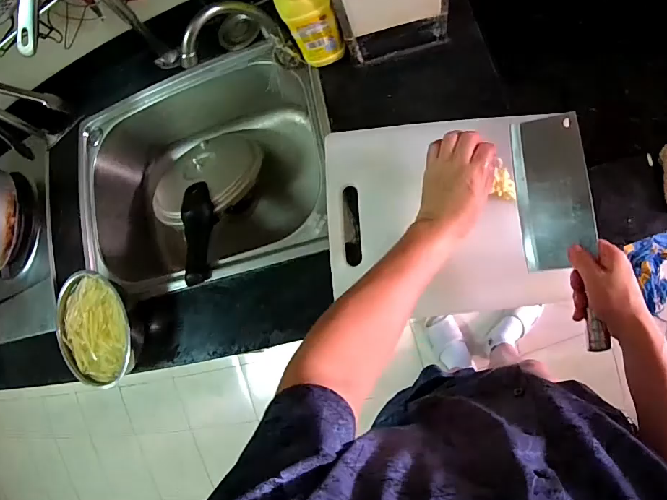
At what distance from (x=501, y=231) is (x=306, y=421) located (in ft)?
1.25

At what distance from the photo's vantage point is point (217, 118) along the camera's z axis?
2.952ft

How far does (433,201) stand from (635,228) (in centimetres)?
32.7

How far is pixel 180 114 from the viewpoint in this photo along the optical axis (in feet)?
2.78

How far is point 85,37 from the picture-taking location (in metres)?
0.60

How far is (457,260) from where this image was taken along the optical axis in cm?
57.7

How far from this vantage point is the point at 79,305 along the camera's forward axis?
672 millimetres

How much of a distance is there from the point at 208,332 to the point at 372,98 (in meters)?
0.46

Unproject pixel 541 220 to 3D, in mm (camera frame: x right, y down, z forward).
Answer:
(247, -34, 488)

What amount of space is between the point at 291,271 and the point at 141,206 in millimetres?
501

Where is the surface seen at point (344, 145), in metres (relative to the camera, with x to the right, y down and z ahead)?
(0.014, -0.150, 0.631)

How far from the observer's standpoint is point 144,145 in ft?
2.89

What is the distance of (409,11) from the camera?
523 millimetres

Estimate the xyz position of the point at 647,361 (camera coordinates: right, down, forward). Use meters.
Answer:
(0.310, 0.124, 0.360)

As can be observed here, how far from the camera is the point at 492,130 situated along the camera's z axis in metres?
0.54

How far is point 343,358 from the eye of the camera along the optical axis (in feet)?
1.31

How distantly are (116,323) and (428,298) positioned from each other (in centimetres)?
48.5

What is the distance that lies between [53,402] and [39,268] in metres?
1.17
